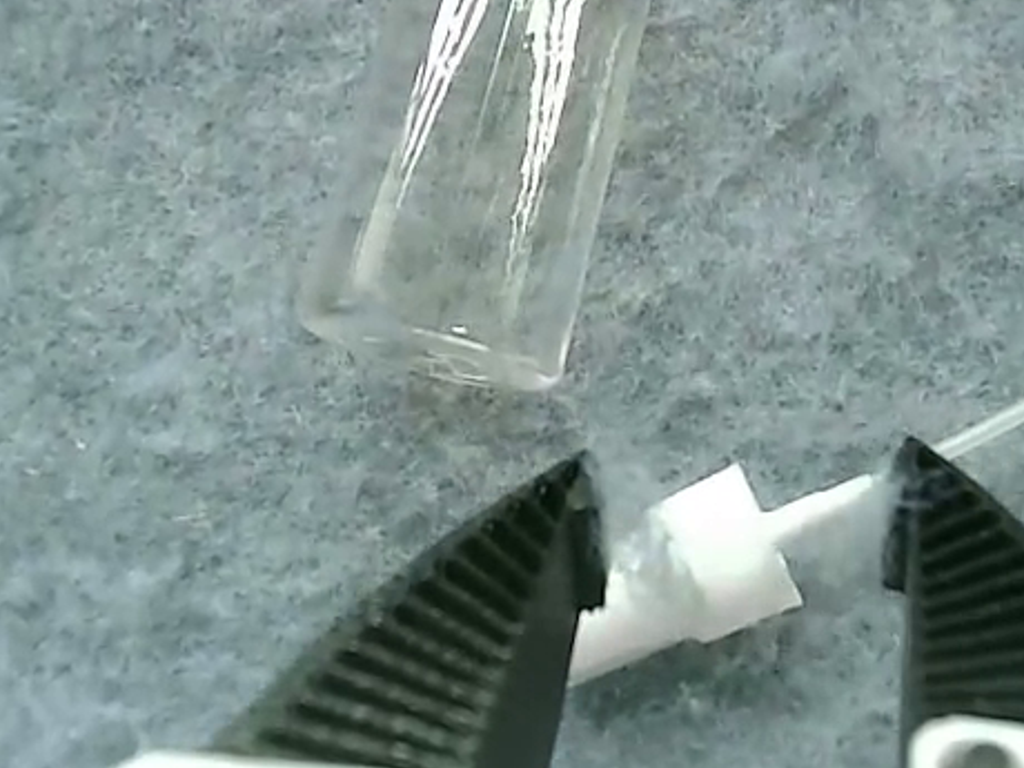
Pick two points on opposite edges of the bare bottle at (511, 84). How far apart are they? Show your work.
Actual size ≈ 5.0 cm
Edge pixels: (376, 51), (623, 113)
Size in pixels = √((623 − 376)² + (113 − 51)²) = 255 px
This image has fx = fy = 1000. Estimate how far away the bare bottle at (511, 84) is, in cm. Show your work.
Distance = focal length × actual size / size in pixels = 1000 × 5.0 / 255 = 19.6 cm
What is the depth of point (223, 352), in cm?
18.2
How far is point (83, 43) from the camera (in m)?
0.203
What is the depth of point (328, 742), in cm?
8.3
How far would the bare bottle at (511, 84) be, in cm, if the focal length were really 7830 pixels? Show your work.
Distance = focal length × actual size / size in pixels = 7830 × 5.0 / 255 = 153.5 cm
